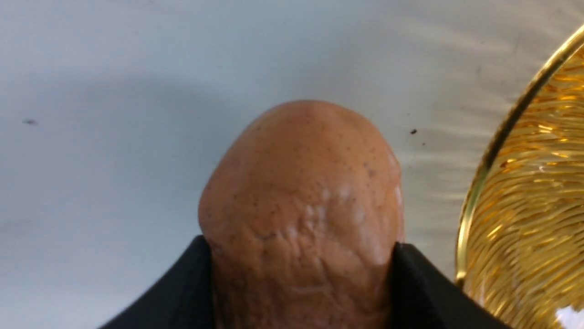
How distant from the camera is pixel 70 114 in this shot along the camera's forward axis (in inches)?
5.88

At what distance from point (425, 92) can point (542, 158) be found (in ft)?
0.154

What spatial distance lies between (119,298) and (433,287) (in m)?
0.139

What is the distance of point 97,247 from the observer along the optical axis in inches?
6.62

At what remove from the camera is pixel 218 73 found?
0.146 meters

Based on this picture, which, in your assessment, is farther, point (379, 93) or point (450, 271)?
point (450, 271)

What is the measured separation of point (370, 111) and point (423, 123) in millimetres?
20

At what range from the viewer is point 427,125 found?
15.4 cm

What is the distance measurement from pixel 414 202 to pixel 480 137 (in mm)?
35

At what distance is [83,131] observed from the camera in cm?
15.2

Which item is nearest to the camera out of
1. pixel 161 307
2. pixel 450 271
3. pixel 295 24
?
pixel 161 307

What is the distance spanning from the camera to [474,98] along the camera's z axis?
15.1 centimetres

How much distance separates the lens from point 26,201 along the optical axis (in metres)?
0.161

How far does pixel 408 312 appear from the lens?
0.096m

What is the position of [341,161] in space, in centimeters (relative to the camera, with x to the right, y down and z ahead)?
(1.1, -0.2, 9.7)

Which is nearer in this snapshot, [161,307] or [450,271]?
[161,307]

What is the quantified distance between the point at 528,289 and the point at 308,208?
0.125 meters

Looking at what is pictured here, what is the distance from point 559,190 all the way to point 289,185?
117 mm

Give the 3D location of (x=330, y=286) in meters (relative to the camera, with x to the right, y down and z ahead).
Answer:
(0.008, 0.027, 0.093)

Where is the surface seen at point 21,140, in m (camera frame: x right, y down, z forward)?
(-0.100, -0.011, 0.152)

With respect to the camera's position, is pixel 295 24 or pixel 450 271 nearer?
pixel 295 24

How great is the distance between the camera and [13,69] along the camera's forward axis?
0.470 feet

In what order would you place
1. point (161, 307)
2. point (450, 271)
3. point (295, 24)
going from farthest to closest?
point (450, 271) → point (295, 24) → point (161, 307)
